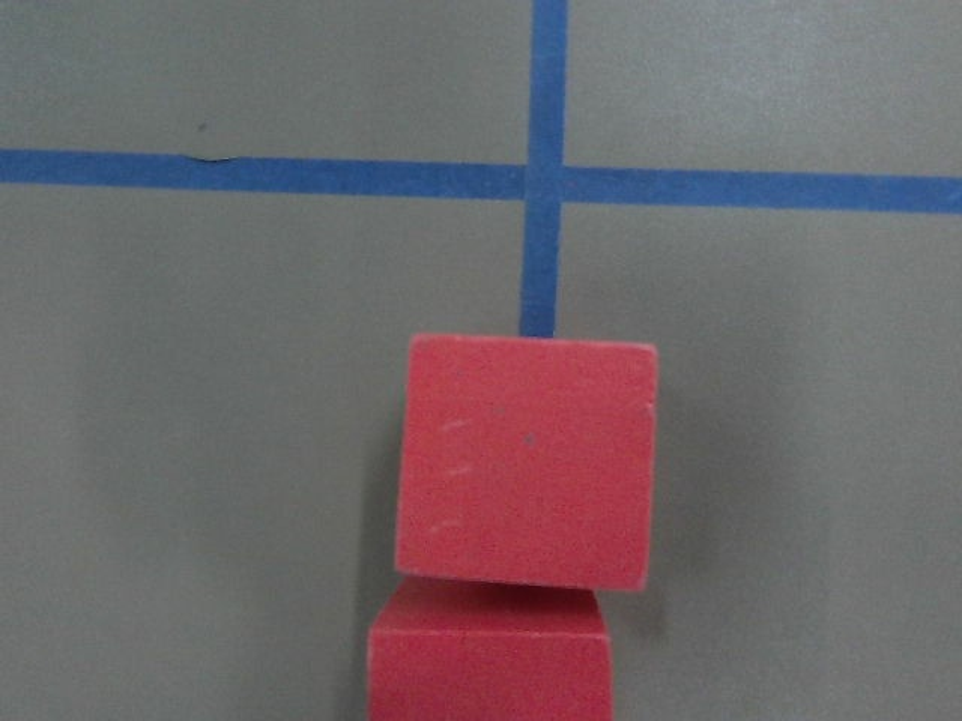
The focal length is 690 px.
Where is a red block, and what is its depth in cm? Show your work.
Location: (529, 431)
Edge pixels: (403, 453), (651, 468)
Span in the image = sqrt((651 - 403)**2 + (468 - 453)**2) = 248 px
Physical span ~ 5.0 cm
Distance = focal length * physical span / span in the image = 690 * 5.0 / 248 = 13.9 cm
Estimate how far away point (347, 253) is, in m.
0.197
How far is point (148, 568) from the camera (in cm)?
19.6
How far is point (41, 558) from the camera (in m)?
0.199
